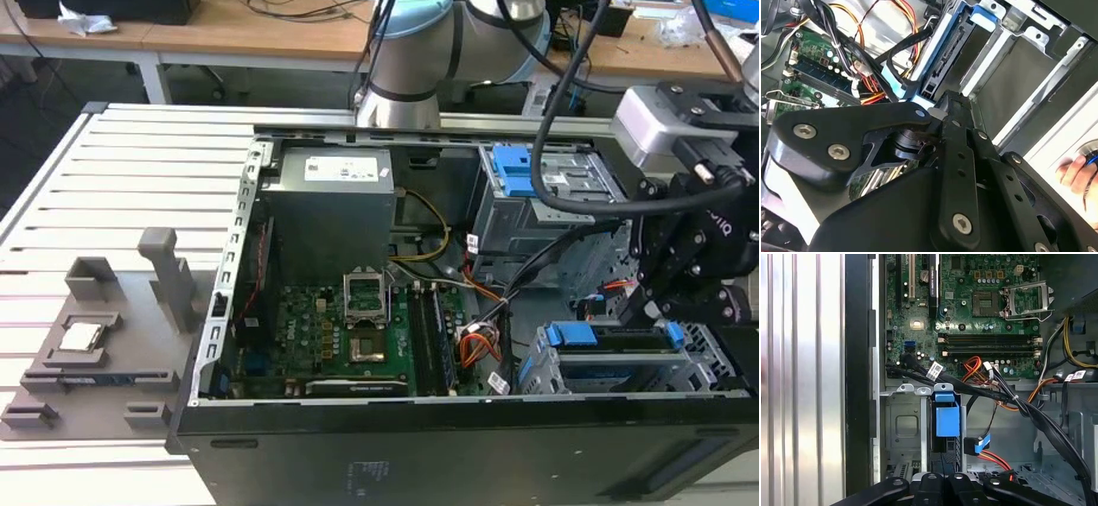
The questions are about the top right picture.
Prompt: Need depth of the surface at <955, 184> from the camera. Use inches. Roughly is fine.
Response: approx. 3 in

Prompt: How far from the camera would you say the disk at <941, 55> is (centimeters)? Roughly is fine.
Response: approx. 17 cm

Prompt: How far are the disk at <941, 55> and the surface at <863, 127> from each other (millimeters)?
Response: approx. 107 mm

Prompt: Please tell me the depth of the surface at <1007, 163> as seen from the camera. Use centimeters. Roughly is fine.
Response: approx. 11 cm

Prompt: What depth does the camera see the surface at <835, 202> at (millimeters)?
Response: approx. 68 mm

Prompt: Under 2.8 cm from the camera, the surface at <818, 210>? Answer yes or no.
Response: no

